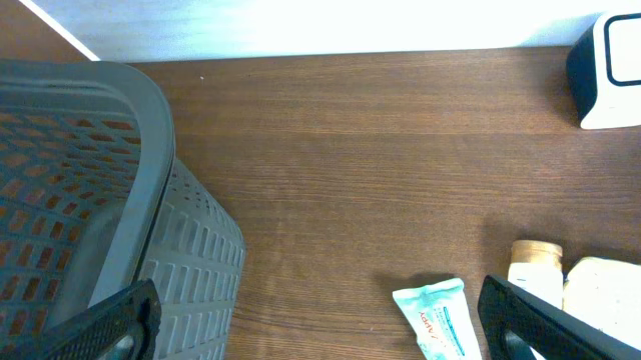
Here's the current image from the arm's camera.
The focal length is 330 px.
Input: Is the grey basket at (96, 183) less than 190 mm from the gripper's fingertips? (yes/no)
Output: no
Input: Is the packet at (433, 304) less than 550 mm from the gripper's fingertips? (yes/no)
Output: yes
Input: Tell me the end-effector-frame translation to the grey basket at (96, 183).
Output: 293 mm to the left, 116 mm down, 303 mm forward
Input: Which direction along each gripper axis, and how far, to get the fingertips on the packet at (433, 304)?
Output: 124 mm to the right, 210 mm down, 192 mm forward
